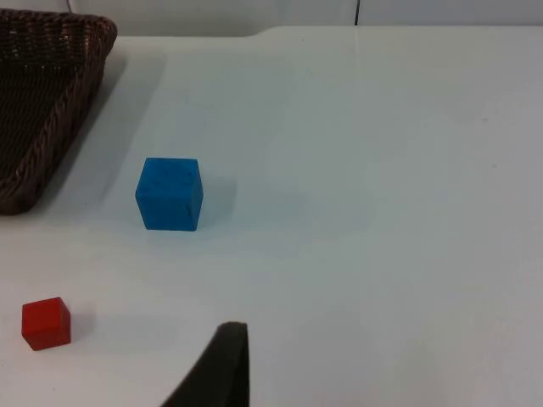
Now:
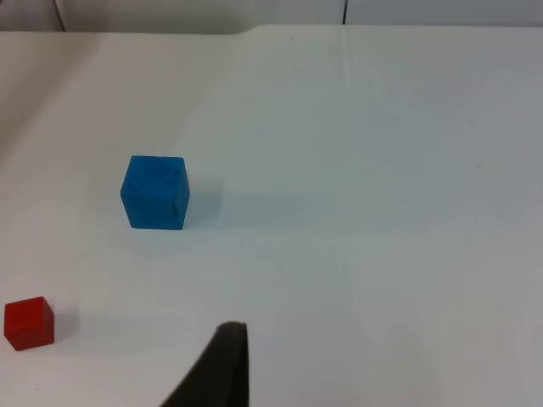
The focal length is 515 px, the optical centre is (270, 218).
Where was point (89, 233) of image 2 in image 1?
[104, 234]
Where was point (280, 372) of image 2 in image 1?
[293, 373]
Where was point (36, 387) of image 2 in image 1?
[53, 387]
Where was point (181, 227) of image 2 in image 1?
[194, 229]
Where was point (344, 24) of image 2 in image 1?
[356, 24]
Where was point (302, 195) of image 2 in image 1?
[315, 196]
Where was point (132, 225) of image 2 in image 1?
[147, 227]
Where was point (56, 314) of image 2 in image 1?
[72, 314]
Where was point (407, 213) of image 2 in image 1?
[421, 214]
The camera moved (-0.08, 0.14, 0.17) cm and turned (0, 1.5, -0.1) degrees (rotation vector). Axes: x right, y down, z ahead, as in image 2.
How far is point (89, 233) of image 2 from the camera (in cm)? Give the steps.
Match in image 1: (104, 234)
Lens distortion: small
Without the rotation = (104, 234) rotated by (0, -1.5, 0.1) degrees = (89, 234)
Parallax in y = 234 - 233 = 1 px, too small to triangulate
Depth by eye ≈ 49.2 cm
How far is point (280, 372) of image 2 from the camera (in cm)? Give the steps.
Match in image 1: (293, 373)
Lens distortion: small
Without the rotation = (293, 373) rotated by (0, -1.5, 0.1) degrees = (279, 373)
Parallax in x = 279 - 280 = -1 px, too small to triangulate
Depth by eye ≈ 40.5 cm
